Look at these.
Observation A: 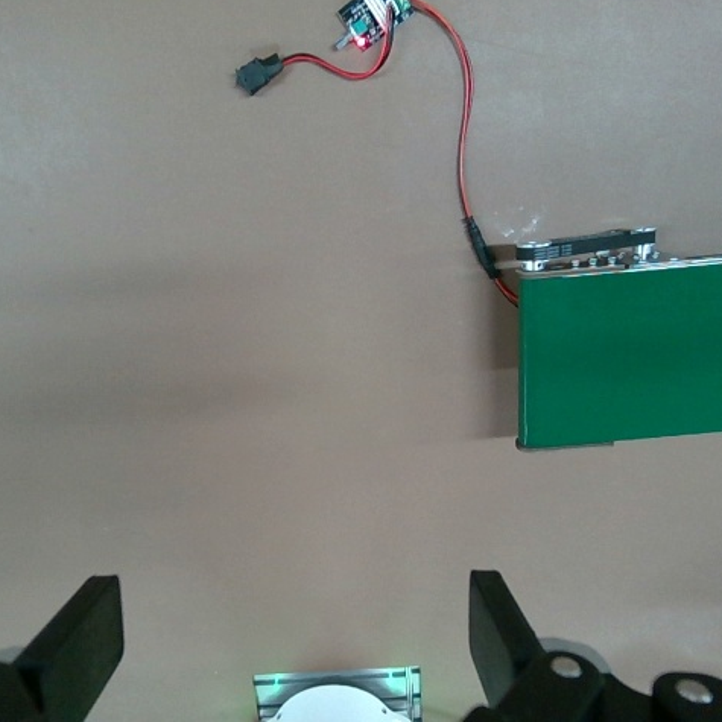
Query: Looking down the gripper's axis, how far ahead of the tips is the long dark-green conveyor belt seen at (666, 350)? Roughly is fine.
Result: About 33 cm.
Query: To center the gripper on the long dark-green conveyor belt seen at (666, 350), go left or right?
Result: Right.
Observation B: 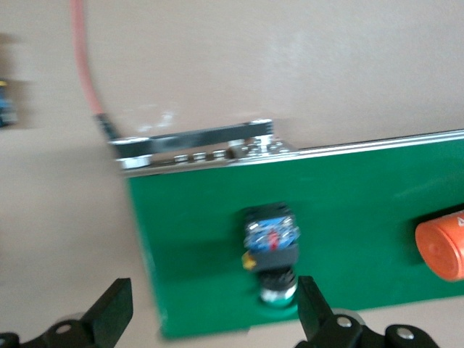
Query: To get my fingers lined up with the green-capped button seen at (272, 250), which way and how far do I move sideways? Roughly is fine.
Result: 4 cm right.
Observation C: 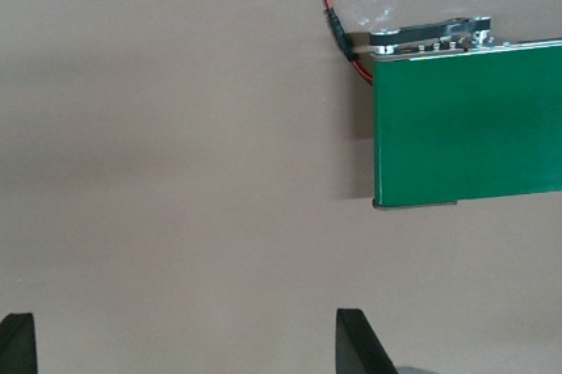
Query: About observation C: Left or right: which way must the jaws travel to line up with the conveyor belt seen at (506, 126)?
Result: Right.
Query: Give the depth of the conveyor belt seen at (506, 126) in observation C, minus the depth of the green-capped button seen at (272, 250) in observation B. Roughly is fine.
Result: 27 cm.
